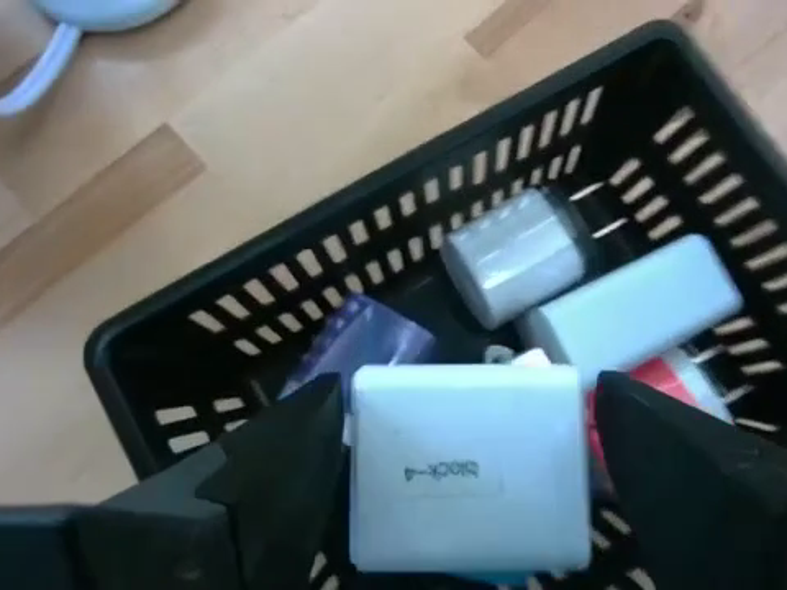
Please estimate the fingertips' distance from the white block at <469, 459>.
2.2 cm
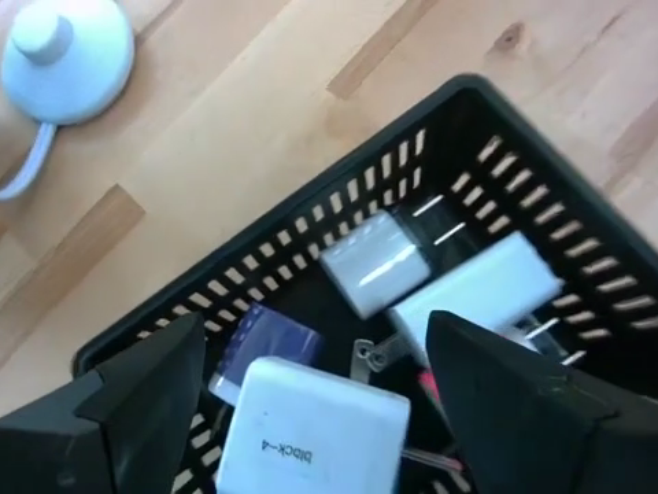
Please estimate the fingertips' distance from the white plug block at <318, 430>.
2.6 cm
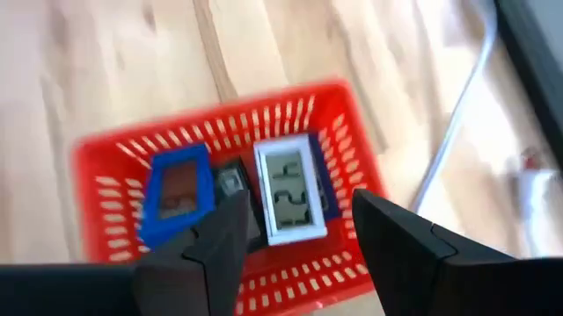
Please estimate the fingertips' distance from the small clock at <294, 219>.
6.8 cm
